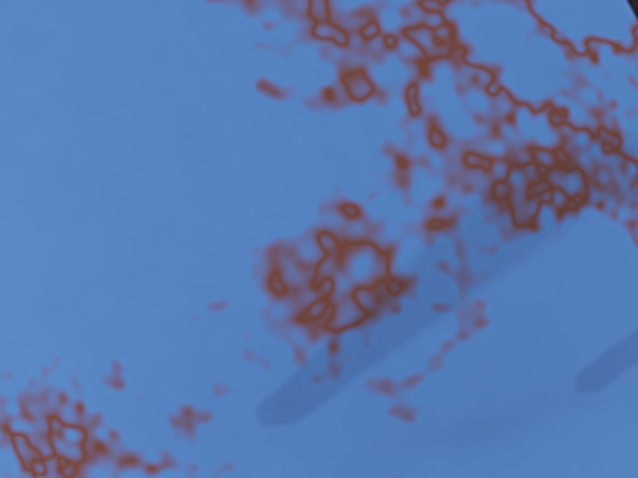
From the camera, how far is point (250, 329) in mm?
157

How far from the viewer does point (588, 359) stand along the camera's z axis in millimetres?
164

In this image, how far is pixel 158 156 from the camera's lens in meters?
0.154

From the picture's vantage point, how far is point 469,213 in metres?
0.160

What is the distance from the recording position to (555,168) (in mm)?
162

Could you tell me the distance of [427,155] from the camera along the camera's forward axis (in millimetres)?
159
